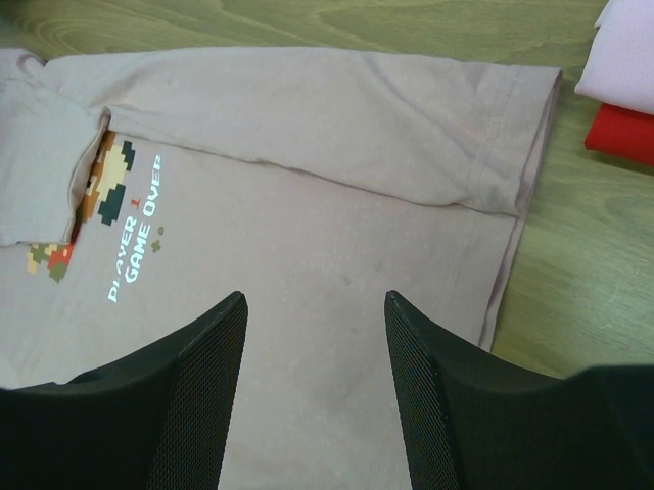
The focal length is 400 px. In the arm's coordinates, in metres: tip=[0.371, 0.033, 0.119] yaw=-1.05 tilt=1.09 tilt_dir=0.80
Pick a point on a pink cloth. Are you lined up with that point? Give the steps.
Pink cloth: pixel (618, 71)
Where the gripper would land if lowered vertically: (399, 301)
Offset right in the picture ≈ 0.112 m
Offset up in the picture ≈ 0.093 m
Picture right, in the arm's axes = (cos(yaw), sin(yaw)) = (cos(-1.05), sin(-1.05)) = (0.498, -0.867)
Picture up, in the arm's axes = (-sin(yaw), cos(yaw)) = (0.867, 0.498)
Move = offset right × picture right + offset up × picture up = 0.112 × (0.498, -0.867) + 0.093 × (0.867, 0.498) = (0.136, -0.051) m
Goal = tip + move = (0.371, 0.033) + (0.136, -0.051) = (0.507, -0.018) m
Distance to move = √(0.136² + (-0.051)²) = 0.145 m
Lined up (within 0.02 m)? 0.145 ≥ 0.02, so no
